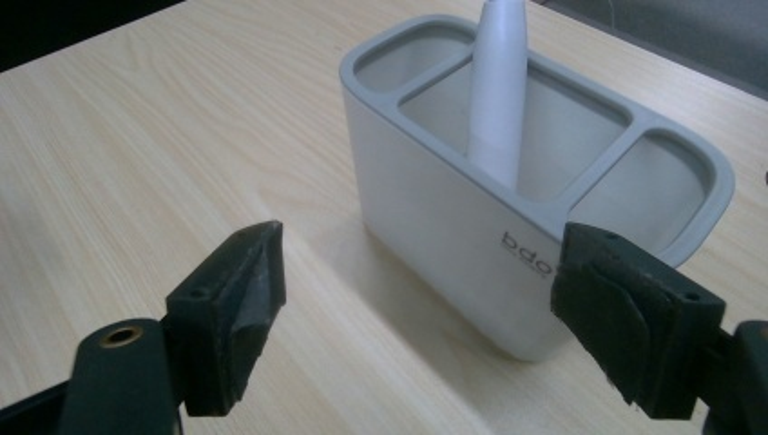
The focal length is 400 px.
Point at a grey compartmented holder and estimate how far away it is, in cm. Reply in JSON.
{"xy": [622, 174], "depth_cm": 16.4}
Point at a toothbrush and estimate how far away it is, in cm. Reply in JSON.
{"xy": [500, 57], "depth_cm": 16.0}
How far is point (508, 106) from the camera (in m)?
0.17
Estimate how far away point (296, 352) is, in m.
0.21
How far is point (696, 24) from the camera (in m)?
1.34
